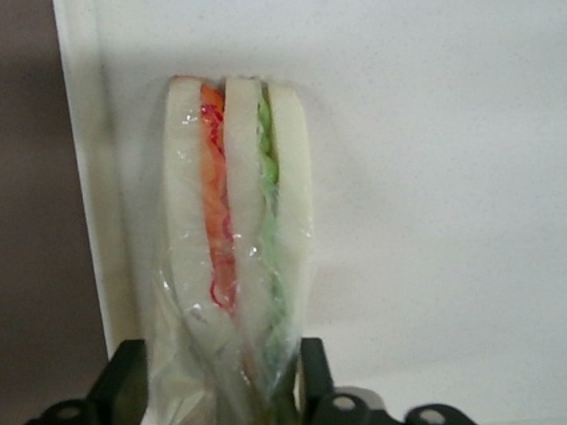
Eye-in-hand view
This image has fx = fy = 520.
Length of the straight line joining the spot at column 78, row 305 and the sandwich near column 231, row 260? 4.3 in.
Length of the straight line joining the spot at column 151, row 424 and the spot at column 140, row 59? 6.4 in.
Compute the depth of the spot at column 78, row 305 in camera coordinates. 9.0 in.
the depth at the sandwich near column 231, row 260? 6.0 in.
Do you think the spot at column 140, row 59 or the spot at column 211, row 257 is closer to the camera? The spot at column 211, row 257.
The spot at column 146, row 115 — depth? 7.9 in.
